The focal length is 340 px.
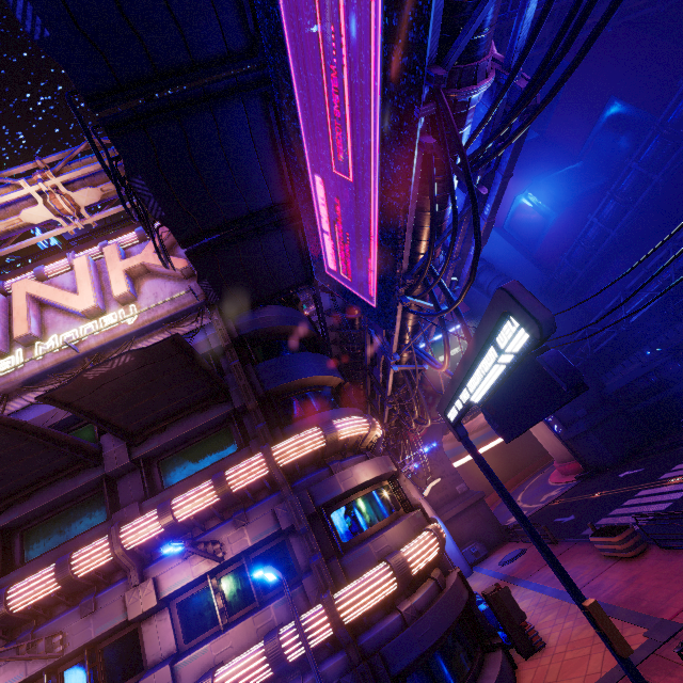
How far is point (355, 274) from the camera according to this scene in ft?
38.5

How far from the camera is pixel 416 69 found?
5.59 metres

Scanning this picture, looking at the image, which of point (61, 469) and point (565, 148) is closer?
point (61, 469)

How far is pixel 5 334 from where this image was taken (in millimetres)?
14391

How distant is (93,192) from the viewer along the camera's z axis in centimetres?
1608

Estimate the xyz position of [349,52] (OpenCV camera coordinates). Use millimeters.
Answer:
(147, -5287, 6254)

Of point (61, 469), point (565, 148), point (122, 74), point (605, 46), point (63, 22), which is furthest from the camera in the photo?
point (565, 148)

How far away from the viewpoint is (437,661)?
10.1 m

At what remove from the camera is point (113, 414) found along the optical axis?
38.0 ft

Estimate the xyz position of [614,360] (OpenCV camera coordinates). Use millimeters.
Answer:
(26174, 1793, 32781)

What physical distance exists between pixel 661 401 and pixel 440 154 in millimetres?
35251

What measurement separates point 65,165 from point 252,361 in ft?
40.0

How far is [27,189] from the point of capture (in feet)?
48.5

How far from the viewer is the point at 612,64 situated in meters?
31.4

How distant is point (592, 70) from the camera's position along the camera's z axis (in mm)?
32969

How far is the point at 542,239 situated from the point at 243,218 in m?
36.7

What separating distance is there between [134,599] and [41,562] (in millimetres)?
3689

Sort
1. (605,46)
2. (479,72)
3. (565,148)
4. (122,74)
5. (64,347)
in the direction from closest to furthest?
(479,72) < (122,74) < (64,347) < (605,46) < (565,148)

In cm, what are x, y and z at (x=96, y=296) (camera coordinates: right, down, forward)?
(-1045, -194, 1457)

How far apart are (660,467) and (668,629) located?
1926 centimetres

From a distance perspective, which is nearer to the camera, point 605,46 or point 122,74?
point 122,74

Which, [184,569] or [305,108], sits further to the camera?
[184,569]

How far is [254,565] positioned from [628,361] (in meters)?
34.4
